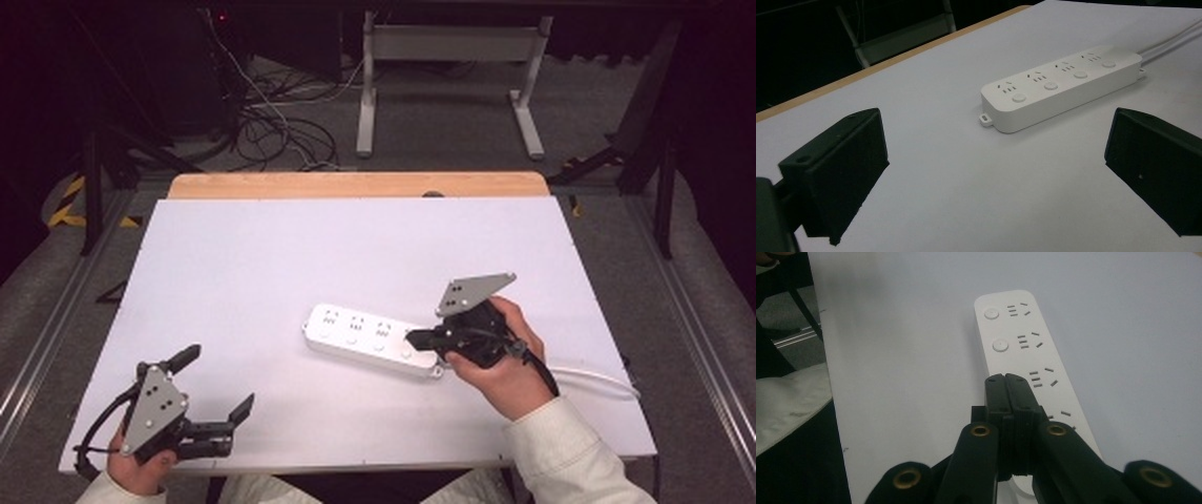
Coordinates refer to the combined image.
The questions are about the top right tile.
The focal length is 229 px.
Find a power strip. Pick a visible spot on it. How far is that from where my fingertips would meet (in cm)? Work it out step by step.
Where the fingertips would meet: pixel (999, 130), depth: about 11.2 cm
Power strip: pixel (1063, 87), depth: about 26.2 cm
Forward = object depth - fingertip depth = 26.2 - 11.2 = 15.0 cm
Right of the fingertips: about 8.7 cm
Down from the fingertips: about -4.6 cm
Straight-line distance = sqrt(forward^2 + right^2 + down^2) = sqrt(15.0^2 + 8.7^2 + (-4.6)^2) = 17.9 cm
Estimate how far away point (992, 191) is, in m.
0.208
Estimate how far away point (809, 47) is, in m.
1.761
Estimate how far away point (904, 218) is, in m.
0.201
